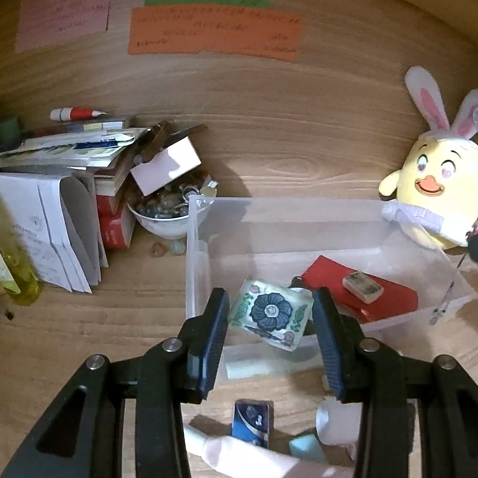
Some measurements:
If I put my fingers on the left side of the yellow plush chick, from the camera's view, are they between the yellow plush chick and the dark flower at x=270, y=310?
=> yes
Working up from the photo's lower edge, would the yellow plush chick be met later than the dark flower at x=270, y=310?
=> yes
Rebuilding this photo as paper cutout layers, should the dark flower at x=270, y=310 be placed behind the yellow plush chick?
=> no
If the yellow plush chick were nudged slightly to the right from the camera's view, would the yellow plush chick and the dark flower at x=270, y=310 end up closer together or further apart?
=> further apart
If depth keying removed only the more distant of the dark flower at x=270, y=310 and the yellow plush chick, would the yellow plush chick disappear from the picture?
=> yes
